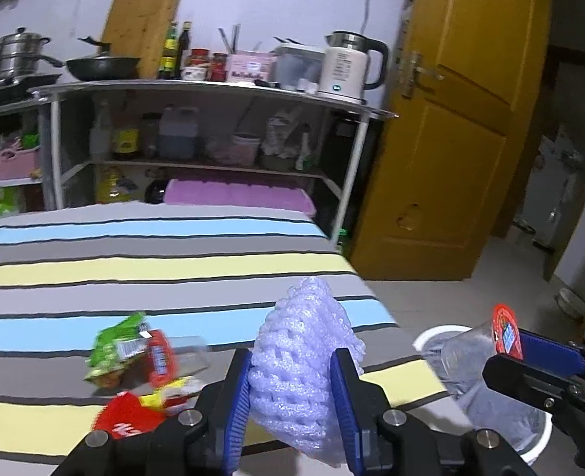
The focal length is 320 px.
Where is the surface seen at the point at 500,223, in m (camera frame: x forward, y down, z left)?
(2.496, -0.186, -1.941)

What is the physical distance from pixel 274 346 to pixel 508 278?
89.00 inches

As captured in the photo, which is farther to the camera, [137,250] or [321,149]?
[321,149]

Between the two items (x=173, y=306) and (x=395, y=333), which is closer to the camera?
(x=173, y=306)

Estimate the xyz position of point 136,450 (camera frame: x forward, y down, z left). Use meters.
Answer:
(0.060, 0.053, 0.041)

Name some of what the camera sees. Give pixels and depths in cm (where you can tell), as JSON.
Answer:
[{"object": "white foam fruit net", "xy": [298, 367]}, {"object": "striped table", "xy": [93, 270], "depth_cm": 31.7}, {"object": "red packet", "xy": [126, 421], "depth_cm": 16.5}, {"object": "yellow door", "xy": [452, 121], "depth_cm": 109.5}, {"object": "red lid", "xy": [164, 357], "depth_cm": 20.4}, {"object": "green packet", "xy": [116, 344], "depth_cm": 18.8}]

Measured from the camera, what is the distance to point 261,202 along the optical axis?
1.105 m

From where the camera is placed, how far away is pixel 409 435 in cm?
6.4

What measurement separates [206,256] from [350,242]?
976 mm

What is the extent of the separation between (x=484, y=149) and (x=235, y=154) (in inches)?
42.70

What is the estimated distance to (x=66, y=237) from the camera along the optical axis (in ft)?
1.191

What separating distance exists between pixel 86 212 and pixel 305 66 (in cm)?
92.9

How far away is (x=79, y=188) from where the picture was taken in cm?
105.0

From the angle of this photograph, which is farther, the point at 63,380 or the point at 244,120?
the point at 244,120

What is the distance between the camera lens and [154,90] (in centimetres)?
107.3

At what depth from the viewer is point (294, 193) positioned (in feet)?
4.072

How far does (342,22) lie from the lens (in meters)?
1.165

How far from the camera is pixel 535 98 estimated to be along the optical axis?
1.112 meters
